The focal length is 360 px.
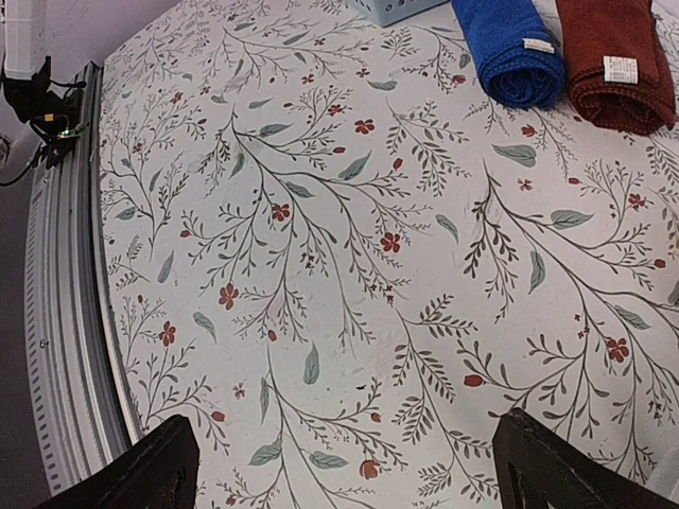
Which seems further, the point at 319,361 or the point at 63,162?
the point at 63,162

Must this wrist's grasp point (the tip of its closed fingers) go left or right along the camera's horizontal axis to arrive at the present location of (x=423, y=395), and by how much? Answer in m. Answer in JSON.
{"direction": "right", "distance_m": 0.046}

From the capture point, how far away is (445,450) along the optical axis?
179 mm

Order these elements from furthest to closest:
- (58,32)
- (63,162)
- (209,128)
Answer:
(58,32), (63,162), (209,128)

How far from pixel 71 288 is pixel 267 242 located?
0.247 m

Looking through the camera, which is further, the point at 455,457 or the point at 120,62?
the point at 120,62

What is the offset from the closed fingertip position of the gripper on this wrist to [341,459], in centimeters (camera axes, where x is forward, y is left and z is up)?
(9.8, 0.1, -7.2)

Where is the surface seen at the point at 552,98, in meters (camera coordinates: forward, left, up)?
(0.224, -0.159, 0.116)

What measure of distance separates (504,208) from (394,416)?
0.149 meters

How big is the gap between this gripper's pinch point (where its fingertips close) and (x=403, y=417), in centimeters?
11.4

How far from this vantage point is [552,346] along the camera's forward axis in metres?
0.182

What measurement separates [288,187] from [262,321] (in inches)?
4.15

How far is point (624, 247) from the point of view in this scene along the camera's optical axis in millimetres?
187

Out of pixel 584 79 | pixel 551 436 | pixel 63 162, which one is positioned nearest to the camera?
pixel 551 436

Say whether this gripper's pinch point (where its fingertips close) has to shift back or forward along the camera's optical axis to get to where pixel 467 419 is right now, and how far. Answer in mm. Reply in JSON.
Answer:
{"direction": "forward", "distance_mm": 89}

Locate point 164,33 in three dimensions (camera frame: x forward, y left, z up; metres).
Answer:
(0.488, 0.300, 0.371)

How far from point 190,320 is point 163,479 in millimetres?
192

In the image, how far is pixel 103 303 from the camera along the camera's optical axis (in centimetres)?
29.3

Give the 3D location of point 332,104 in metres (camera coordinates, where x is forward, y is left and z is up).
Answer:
(0.298, 0.008, 0.129)

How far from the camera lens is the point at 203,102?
1.175 feet

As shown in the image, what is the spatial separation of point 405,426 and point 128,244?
0.291 metres

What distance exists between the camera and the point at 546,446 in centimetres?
6.8

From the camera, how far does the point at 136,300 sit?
280mm

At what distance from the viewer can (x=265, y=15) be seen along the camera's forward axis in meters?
0.404

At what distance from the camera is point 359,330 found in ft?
0.722

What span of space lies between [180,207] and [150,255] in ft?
0.169

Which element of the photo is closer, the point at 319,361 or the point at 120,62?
the point at 319,361
